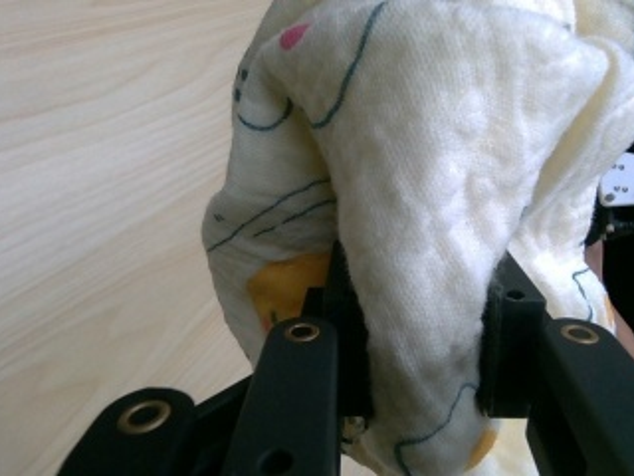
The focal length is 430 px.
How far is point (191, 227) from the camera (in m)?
0.267
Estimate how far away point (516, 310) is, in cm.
7.5
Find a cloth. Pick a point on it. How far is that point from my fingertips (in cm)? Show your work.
Where the fingertips would meet: at (415, 262), depth ≈ 11.2 cm
Cloth: at (438, 116), depth ≈ 6.9 cm
Forward = object depth − fingertip depth = 6.9 − 11.2 = -4.3 cm
Right of the fingertips ≈ 0.0 cm
Down from the fingertips ≈ -2.6 cm
Total distance = √(forward² + right² + down²) = √((-4.3)² + 0.0² + (-2.6)²) = 5.0 cm
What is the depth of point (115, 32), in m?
0.280
